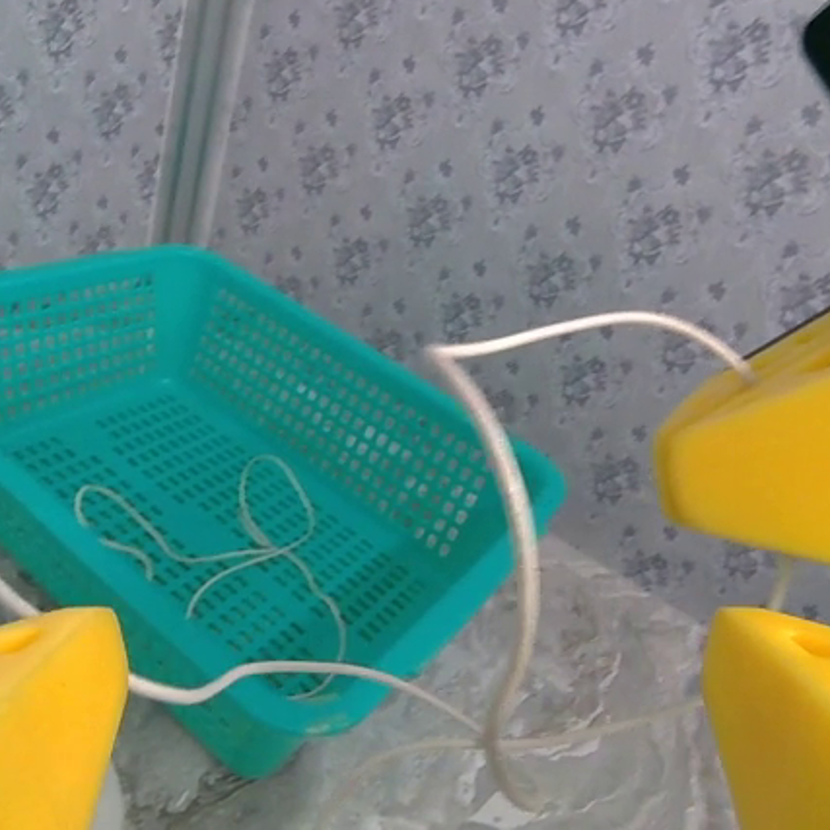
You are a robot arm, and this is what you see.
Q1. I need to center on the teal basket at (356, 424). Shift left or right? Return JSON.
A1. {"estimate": "left"}

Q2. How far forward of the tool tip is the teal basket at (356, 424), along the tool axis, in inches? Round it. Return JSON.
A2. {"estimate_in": 16}

